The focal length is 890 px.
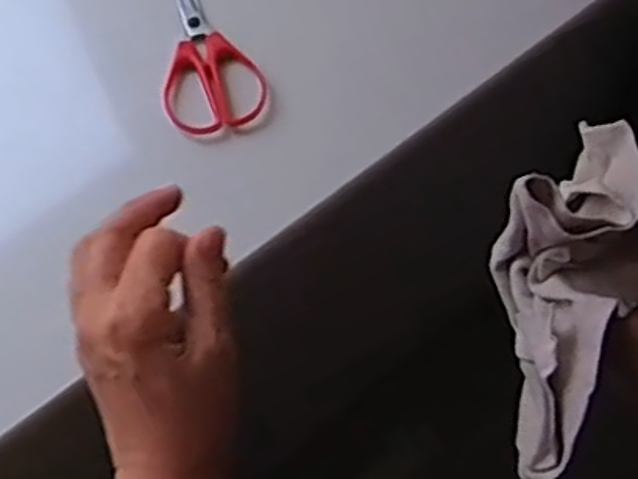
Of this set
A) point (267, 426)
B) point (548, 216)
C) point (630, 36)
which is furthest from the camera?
point (630, 36)

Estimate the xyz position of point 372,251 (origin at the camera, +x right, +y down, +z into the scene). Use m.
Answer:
(0.041, 0.010, 0.697)

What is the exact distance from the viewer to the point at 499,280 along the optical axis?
0.497 metres

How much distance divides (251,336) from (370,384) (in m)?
0.097

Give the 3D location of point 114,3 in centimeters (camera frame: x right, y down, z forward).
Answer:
(-32.7, -37.8, 147.8)

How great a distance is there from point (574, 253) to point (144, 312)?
23.2 cm

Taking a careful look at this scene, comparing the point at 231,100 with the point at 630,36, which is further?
the point at 630,36

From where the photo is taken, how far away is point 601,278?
0.483 meters

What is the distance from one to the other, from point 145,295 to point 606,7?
2.064 ft

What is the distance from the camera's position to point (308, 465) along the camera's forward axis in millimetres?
645

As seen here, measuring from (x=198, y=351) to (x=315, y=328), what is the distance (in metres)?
0.290

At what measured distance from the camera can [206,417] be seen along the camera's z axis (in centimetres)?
39.1

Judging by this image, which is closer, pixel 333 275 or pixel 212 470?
pixel 212 470

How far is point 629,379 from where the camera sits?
0.475 m

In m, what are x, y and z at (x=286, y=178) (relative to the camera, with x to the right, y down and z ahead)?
(-0.051, -0.096, 1.427)

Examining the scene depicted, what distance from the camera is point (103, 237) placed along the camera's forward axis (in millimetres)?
411

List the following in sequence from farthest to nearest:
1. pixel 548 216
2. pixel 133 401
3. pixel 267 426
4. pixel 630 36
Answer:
1. pixel 630 36
2. pixel 267 426
3. pixel 548 216
4. pixel 133 401

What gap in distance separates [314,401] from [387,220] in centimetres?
15.6

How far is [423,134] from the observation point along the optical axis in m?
0.735

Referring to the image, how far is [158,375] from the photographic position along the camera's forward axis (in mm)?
381

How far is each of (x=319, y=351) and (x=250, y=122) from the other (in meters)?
0.180

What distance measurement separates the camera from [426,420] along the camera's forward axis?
2.165 ft

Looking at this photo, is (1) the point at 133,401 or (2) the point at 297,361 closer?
(1) the point at 133,401
